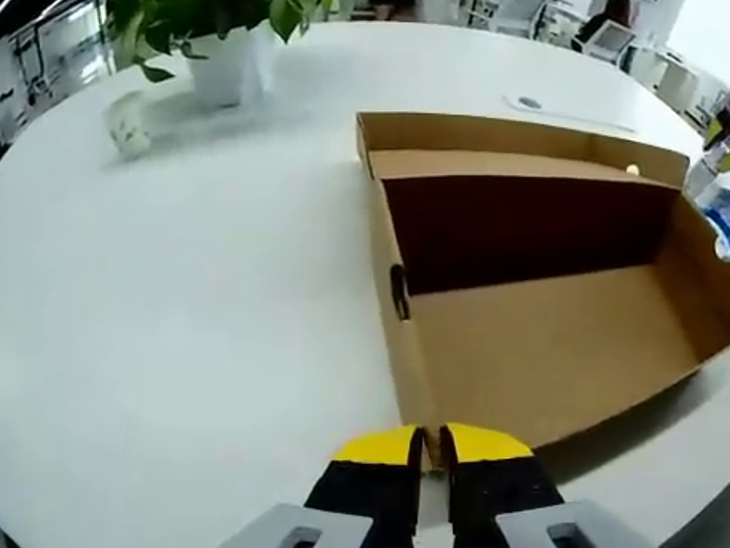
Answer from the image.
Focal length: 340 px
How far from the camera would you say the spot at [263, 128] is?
The camera is 40.1 centimetres from the spot at [263, 128].
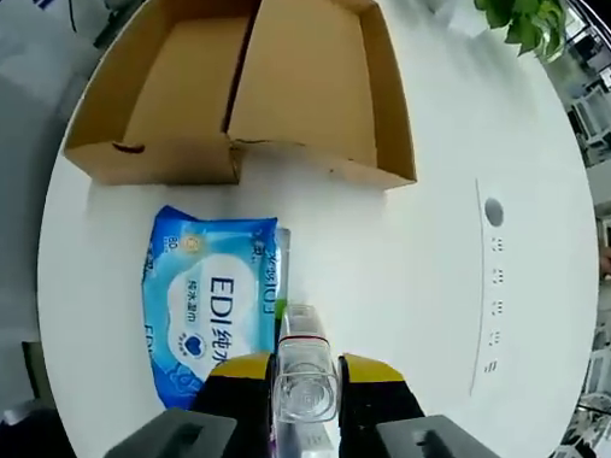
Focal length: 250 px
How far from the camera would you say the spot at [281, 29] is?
The camera is 18.7 centimetres from the spot at [281, 29].
